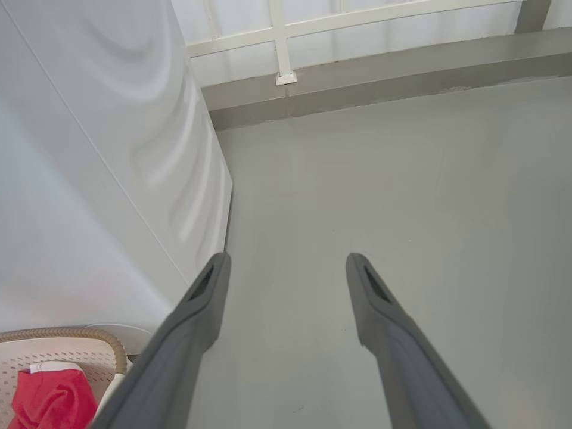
Camera distance of the spot at pixel (65, 381)?
Answer: Approx. 37.7 cm.
Is the spot at pixel (335, 186) nearer the camera than the spot at pixel (334, 41), or is it the reverse?
Answer: The spot at pixel (335, 186).
Is the spot at pixel (229, 358) nearer to the camera than the spot at pixel (30, 141), or the other way round?
Answer: The spot at pixel (30, 141).
Please estimate how far the spot at pixel (335, 186) lies from the spot at pixel (242, 323).
Answer: Approx. 41.2 cm.
Give the depth of the spot at pixel (295, 319) relative to the camera.
Answer: Approx. 49.6 cm.
Checking: how far is the spot at pixel (242, 323) from my camera right now?
Answer: Approx. 50.2 cm.
How far does the spot at pixel (229, 358) sit from the spot at pixel (30, 141)?
Answer: Approx. 39.7 cm.
